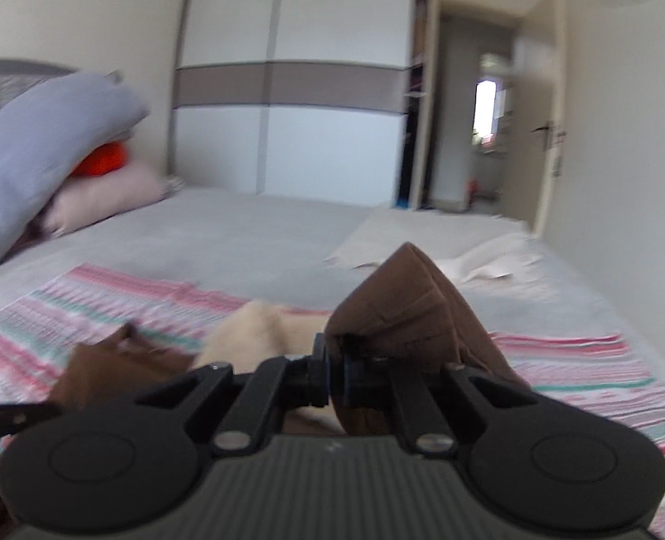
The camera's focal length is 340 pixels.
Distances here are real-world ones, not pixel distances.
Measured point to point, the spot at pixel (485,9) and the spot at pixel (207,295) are 2.7 metres apart.
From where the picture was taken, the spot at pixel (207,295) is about 0.6 metres away.
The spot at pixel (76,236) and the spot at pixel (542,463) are 1.1 metres apart.
